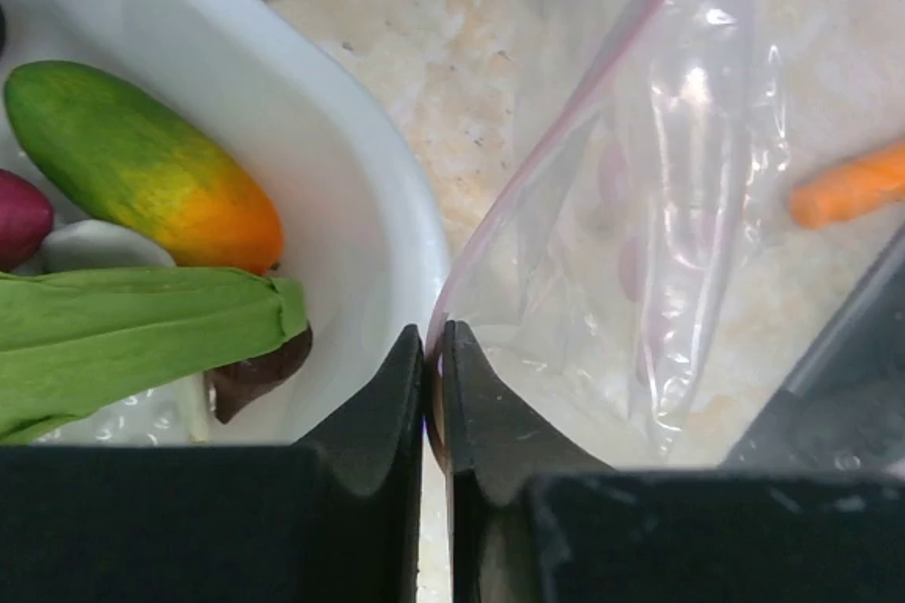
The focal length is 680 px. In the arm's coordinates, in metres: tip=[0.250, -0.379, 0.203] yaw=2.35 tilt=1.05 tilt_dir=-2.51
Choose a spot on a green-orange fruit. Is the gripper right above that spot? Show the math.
Green-orange fruit: pixel (147, 175)
Spot straight below the gripper: (345, 349)
Gap right in the picture ≈ -0.083 m
Gap up in the picture ≈ 0.064 m
Picture right, in the arm's axes = (cos(yaw), sin(yaw)) = (cos(2.35), sin(2.35)) = (-0.703, 0.711)
Picture up, in the arm's axes = (-sin(yaw), cos(yaw)) = (-0.711, -0.703)
Move = gap right * picture right + gap up * picture up = -0.083 * (-0.703, 0.711) + 0.064 * (-0.711, -0.703) = (0.013, -0.104) m
New position = tip + move = (0.250, -0.379) + (0.013, -0.104) = (0.263, -0.483) m
Length of the move = sqrt(0.013^2 + (-0.104)^2) = 0.105 m
Lined up (within 0.02 m)? 0.105 >= 0.02, so no
